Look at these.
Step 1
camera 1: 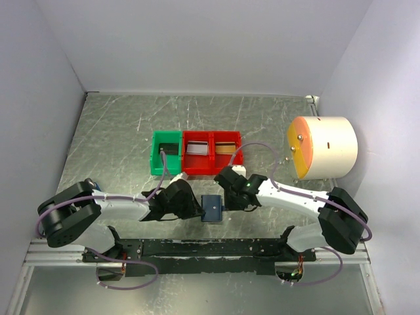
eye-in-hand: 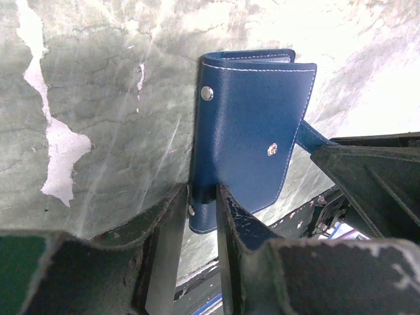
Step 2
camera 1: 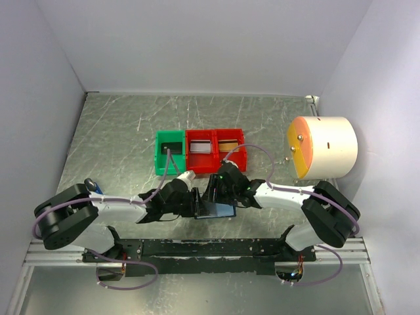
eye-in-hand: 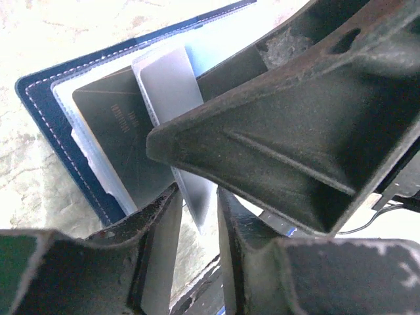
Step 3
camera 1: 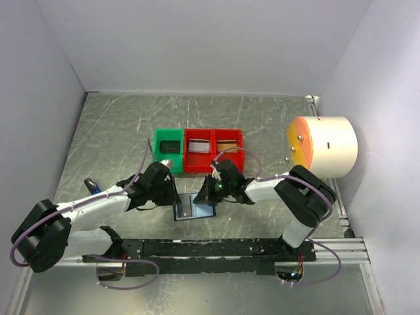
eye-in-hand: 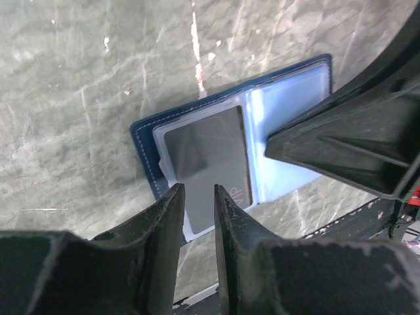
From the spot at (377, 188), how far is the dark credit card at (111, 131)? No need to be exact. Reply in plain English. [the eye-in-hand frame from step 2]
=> It comes to 12 centimeters.
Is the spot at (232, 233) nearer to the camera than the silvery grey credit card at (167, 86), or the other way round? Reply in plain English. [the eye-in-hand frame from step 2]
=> Pretty sure it's the spot at (232, 233).
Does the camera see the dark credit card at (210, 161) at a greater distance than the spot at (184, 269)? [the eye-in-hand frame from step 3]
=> no
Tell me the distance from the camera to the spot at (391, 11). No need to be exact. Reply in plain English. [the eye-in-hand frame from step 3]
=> Somewhere near 21 centimeters.
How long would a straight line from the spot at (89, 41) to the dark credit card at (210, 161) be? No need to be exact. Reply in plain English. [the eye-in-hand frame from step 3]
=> Roughly 10 centimeters in a straight line.
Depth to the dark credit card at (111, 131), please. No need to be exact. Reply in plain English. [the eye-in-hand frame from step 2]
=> 13 centimeters from the camera.
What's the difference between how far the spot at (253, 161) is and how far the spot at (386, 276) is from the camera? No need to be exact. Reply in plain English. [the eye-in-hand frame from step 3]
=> The spot at (253, 161) sits 16 centimeters further back.
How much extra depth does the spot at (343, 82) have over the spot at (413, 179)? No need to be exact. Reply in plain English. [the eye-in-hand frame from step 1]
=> Looks like 8 centimeters.
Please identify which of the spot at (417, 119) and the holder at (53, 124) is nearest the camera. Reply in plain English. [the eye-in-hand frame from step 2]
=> The spot at (417, 119), it seems.
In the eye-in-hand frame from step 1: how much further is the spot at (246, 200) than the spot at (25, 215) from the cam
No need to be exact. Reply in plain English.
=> I'd say 8 centimeters.
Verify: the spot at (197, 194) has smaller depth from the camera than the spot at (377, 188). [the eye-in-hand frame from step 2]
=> no
